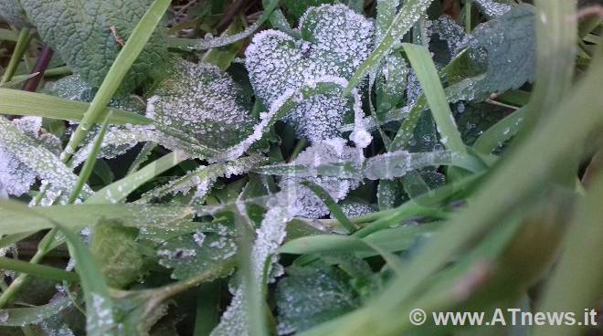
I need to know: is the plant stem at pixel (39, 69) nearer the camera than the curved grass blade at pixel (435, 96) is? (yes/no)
No.
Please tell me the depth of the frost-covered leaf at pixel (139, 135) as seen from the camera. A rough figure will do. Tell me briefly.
It's roughly 23 cm from the lens.
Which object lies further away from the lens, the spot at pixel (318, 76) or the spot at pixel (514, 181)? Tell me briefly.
Farther: the spot at pixel (318, 76)
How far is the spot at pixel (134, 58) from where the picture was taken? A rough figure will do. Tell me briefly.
That's 23 cm.
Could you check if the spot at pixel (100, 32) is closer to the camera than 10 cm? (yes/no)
No.
